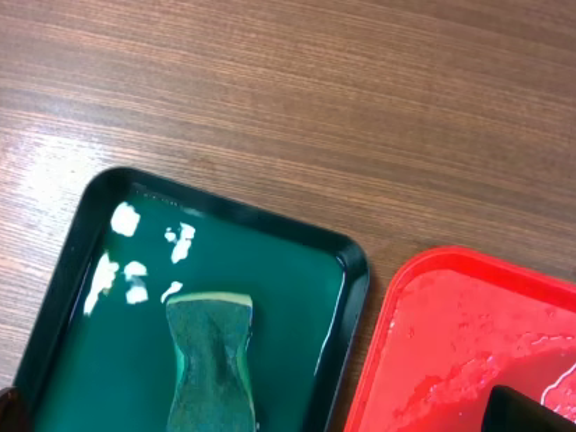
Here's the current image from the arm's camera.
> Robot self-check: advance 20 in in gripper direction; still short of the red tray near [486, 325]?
nope
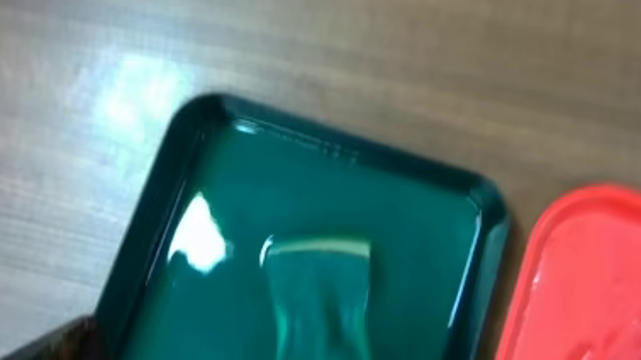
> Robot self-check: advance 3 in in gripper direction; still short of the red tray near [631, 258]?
yep
